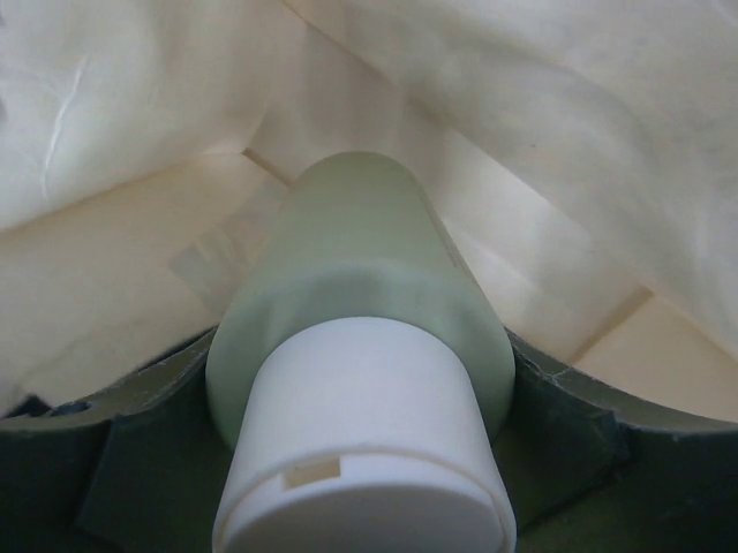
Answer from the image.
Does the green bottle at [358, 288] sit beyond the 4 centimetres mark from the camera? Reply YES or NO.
YES.
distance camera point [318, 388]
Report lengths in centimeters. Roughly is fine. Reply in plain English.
The depth of point [318, 388] is 8 centimetres.
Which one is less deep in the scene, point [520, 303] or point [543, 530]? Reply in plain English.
Of point [520, 303] and point [543, 530], the shallower in depth is point [543, 530].
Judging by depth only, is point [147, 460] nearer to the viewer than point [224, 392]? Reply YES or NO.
YES.
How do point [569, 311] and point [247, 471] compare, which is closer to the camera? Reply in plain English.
Between point [247, 471] and point [569, 311], the nearer to the camera turns out to be point [247, 471].
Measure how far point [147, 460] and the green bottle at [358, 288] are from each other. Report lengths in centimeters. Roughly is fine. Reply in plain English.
The real-world distance between point [147, 460] and the green bottle at [358, 288] is approximately 5 centimetres.
